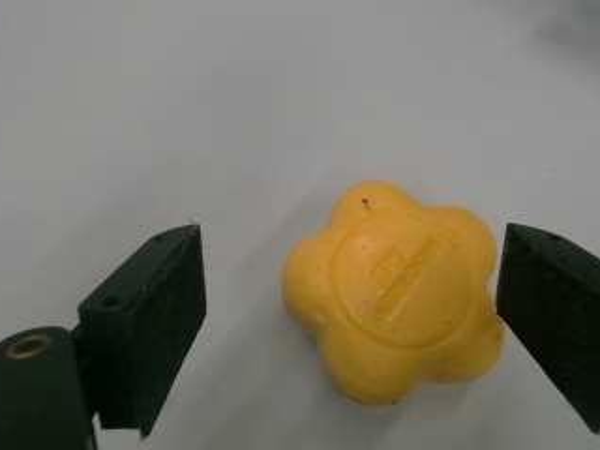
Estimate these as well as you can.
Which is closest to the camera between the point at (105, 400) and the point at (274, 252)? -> The point at (105, 400).
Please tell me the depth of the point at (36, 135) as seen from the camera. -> Around 6.8 inches.
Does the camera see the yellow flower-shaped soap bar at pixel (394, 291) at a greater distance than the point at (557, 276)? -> Yes.
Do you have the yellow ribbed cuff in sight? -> No.
